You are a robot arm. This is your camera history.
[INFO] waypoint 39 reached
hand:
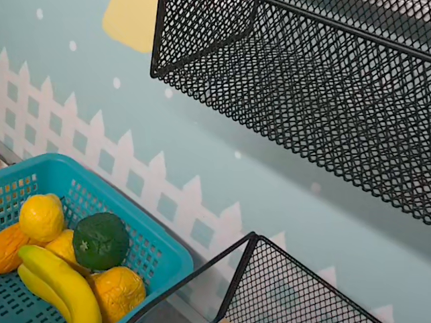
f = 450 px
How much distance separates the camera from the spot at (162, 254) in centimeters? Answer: 54 cm
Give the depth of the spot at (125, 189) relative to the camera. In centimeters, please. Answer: 65 cm
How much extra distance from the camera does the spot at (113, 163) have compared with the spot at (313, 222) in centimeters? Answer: 14 cm
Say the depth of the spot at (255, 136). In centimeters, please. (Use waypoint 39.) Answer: 52 cm
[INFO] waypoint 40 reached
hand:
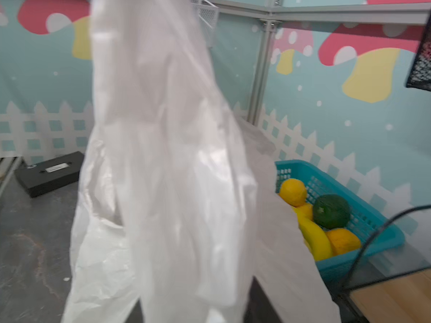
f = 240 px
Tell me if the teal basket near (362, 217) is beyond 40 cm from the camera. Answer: yes
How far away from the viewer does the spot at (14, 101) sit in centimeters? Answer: 60 cm
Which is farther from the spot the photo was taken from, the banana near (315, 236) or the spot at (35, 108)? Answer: the spot at (35, 108)
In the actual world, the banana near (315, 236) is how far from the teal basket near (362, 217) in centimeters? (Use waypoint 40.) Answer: 11 cm
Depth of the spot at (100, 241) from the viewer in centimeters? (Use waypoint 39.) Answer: 52 cm
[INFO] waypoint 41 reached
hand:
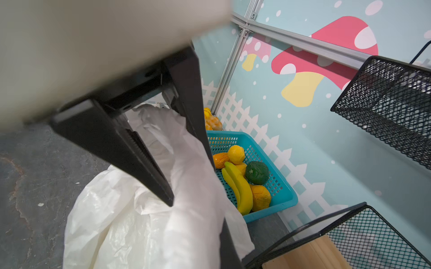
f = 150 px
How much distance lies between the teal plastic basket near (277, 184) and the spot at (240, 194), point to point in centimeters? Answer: 12 cm
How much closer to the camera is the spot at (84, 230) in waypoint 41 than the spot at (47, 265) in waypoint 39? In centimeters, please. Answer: 39 cm
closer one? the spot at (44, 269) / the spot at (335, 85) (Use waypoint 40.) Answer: the spot at (44, 269)
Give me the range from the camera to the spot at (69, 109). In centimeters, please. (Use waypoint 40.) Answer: 66 cm
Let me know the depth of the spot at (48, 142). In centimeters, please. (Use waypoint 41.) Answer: 38 cm
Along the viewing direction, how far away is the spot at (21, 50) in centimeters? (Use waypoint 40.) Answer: 56 cm
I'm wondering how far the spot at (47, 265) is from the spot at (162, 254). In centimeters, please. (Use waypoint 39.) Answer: 14 cm
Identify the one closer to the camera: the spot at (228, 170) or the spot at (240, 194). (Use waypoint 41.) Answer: the spot at (240, 194)
